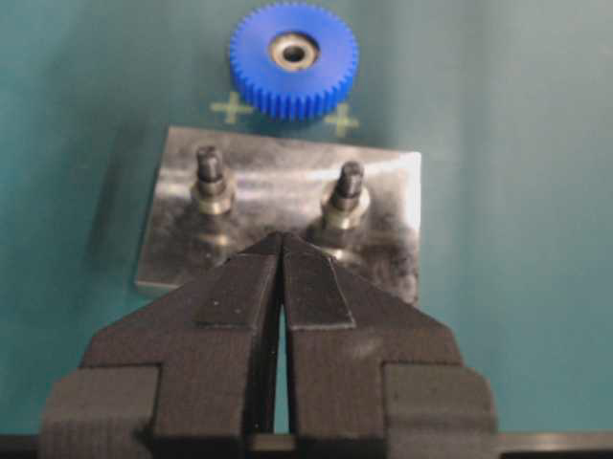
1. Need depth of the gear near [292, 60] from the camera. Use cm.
38.7cm
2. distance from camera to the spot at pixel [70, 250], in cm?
33.6cm
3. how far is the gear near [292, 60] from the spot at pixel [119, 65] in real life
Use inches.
4.4in
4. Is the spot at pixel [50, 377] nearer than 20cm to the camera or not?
no
